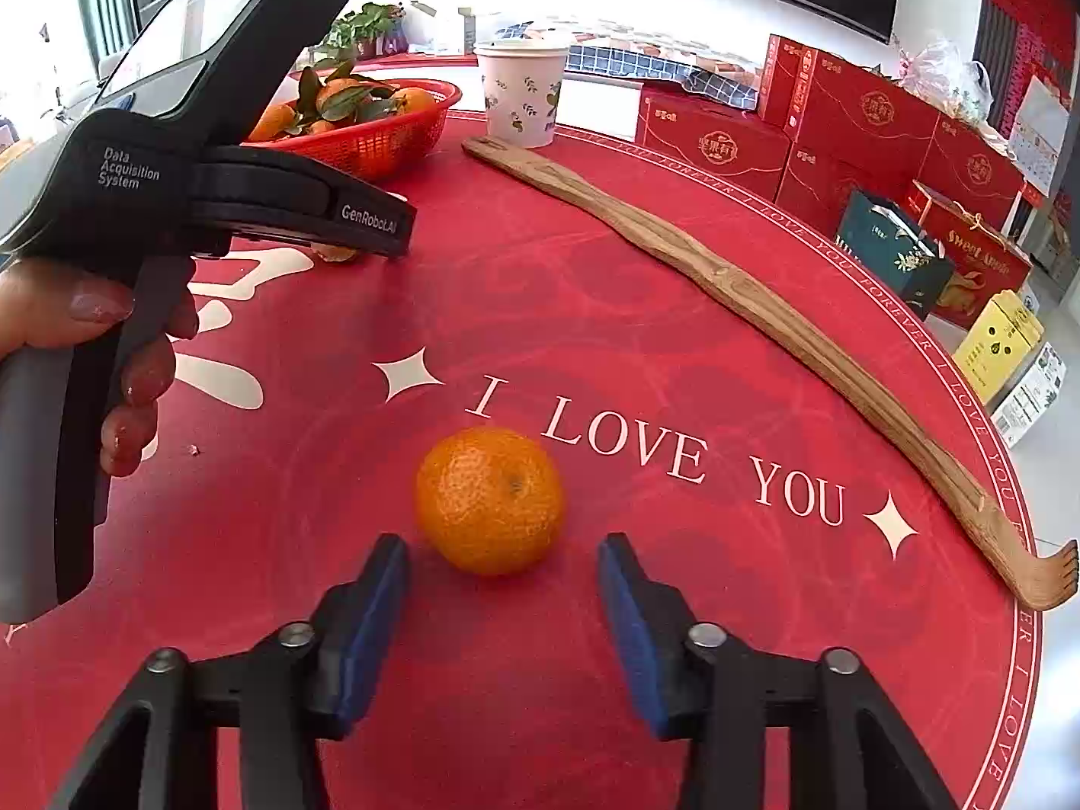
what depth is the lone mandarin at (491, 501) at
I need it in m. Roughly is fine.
0.10
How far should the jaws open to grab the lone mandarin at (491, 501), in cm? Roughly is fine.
4
